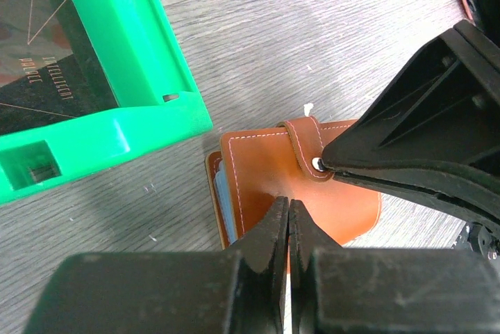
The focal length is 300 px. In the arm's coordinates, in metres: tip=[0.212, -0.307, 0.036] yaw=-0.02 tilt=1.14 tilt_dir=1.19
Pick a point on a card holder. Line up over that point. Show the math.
Card holder: at (260, 170)
Where the gripper would land: (287, 204)
Error right in the image ≈ -0.015 m
Error up in the image ≈ 0.016 m
Image right, in the arm's axes = (cos(yaw), sin(yaw)) = (cos(-0.02), sin(-0.02)) = (1.000, -0.020)
Image up, in the arm's axes = (-sin(yaw), cos(yaw)) = (0.020, 1.000)
Move = error right × image right + error up × image up = -0.015 × (1.000, -0.020) + 0.016 × (0.020, 1.000) = (-0.015, 0.016) m
New position = tip + move = (0.212, -0.307) + (-0.015, 0.016) = (0.197, -0.291) m
Length of the move = √((-0.015)² + 0.016²) = 0.022 m
Already lined up (within 0.02 m)? 0.022 ≥ 0.02, so no
